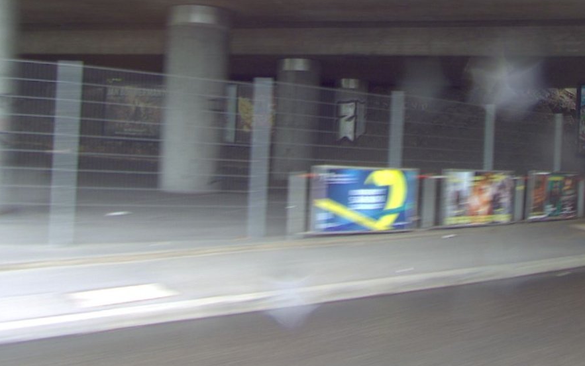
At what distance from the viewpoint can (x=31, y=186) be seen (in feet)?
47.1

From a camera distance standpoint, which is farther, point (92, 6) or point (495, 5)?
point (92, 6)

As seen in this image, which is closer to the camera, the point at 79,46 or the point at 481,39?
the point at 481,39

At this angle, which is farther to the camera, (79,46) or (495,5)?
(79,46)

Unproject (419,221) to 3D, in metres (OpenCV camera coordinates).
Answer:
(2.10, 0.60, 10.77)

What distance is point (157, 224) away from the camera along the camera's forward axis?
9.06 meters

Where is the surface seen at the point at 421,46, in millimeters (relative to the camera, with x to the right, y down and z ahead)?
(4127, -4236, 20710)

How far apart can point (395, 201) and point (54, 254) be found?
508cm

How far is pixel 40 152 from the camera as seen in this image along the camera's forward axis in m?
29.9

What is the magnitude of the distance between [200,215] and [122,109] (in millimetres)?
23736

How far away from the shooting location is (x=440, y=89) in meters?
33.2

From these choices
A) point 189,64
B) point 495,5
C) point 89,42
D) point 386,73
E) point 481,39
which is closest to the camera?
point 495,5

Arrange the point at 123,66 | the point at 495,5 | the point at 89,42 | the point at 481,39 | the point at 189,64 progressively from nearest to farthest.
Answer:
the point at 495,5 < the point at 189,64 < the point at 481,39 < the point at 89,42 < the point at 123,66

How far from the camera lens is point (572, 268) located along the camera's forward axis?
28.7 feet

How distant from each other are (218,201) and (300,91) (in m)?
11.0

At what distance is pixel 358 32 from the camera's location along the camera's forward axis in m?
21.3

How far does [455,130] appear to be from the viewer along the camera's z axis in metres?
29.7

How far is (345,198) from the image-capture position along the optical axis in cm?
943

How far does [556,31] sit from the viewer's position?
19339 millimetres

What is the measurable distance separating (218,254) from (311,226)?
178 cm

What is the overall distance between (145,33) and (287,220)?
52.6 feet

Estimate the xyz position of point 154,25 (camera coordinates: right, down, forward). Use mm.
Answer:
(-5092, -5589, 23846)

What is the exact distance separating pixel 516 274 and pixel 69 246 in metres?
5.43
